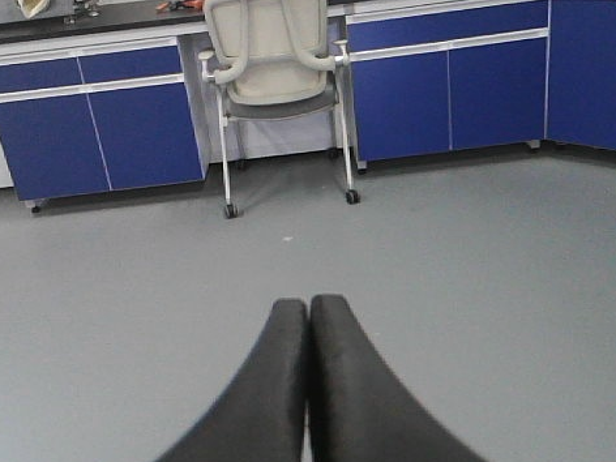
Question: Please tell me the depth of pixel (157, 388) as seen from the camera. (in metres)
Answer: 1.66 meters.

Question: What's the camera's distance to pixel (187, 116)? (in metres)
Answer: 2.54 meters.

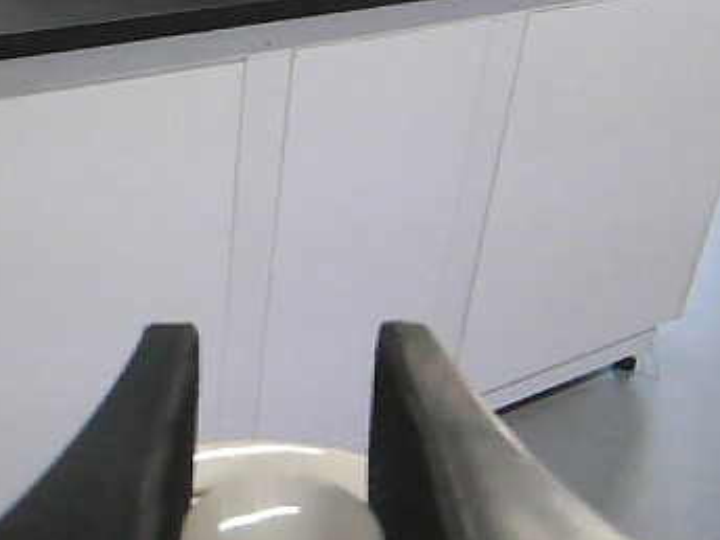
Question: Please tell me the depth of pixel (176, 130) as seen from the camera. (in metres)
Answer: 1.04 meters.

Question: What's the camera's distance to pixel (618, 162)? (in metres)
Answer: 1.51 meters.

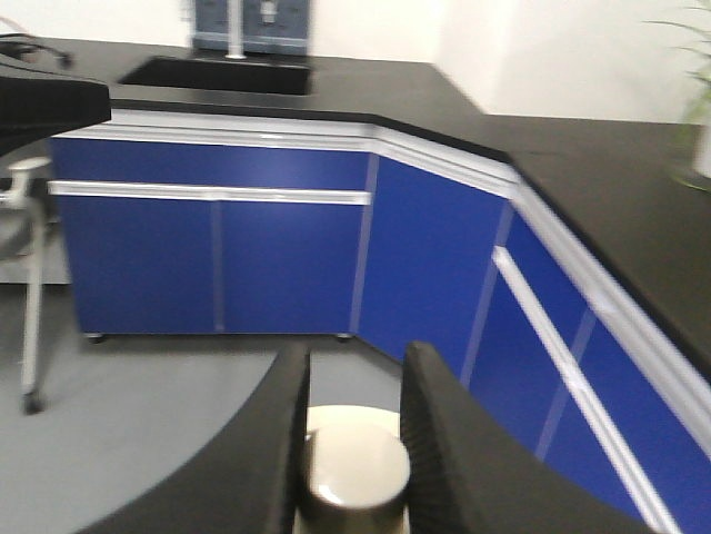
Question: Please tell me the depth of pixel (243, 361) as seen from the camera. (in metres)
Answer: 1.61 meters.

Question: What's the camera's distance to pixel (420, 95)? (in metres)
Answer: 1.49 meters.

